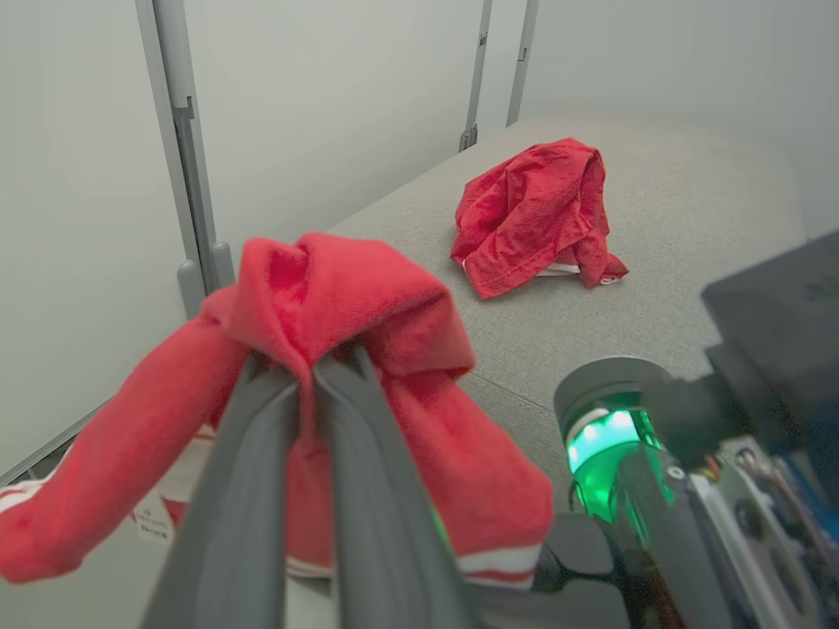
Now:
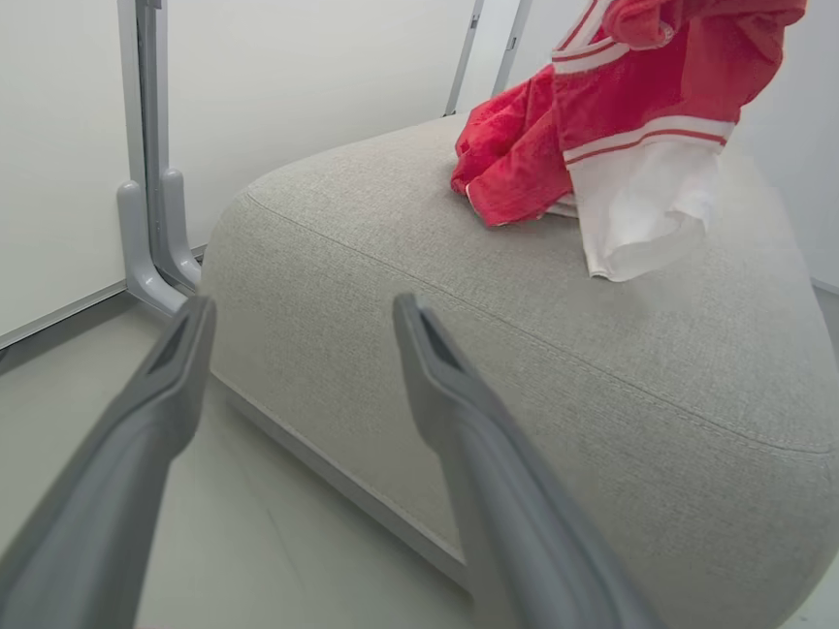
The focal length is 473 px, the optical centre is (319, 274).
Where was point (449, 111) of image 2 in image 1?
[468, 133]
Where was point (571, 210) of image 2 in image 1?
[556, 272]
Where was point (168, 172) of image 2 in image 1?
[216, 245]
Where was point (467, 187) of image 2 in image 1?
[463, 263]
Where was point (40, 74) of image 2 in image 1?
[106, 196]
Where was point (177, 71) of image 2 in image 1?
[214, 162]
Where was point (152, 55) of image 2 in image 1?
[192, 156]
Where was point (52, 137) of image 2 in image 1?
[122, 241]
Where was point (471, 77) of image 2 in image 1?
[486, 95]
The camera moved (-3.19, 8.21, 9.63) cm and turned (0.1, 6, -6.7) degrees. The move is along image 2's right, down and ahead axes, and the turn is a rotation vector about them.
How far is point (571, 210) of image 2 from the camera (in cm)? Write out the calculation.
Match in image 1: (556, 272)
Lens distortion: small
With the camera's turn undone = (556, 272) rotated by (-0.1, -6, 6.7) degrees = (496, 297)
Disparity in y = 297 - 210 = 87 px
Pixels from centre = 297 - 274 = 23 px
Depth = (focal length · move down - pixels from centre · move ahead) / disparity = (473 · 8.21 - 23 · 9.63) / 87 = (3883.33 - 221.49) / 87 = 3661.84 / 87 = 42.1 cm
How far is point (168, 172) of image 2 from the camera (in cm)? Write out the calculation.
Match in image 1: (216, 245)
Lens distortion: small
With the camera's turn undone = (216, 245) rotated by (-0.1, -6, 6.7) degrees = (167, 230)
Disparity in y = 230 - 172 = 58 px
Pixels from centre = 230 - 274 = -44 px
Depth = (focal length · move down - pixels from centre · move ahead) / disparity = (473 · 8.21 - (-44) · 9.63) / 58 = (3883.33 - (-423.72)) / 58 = 4307.05 / 58 = 74.3 cm
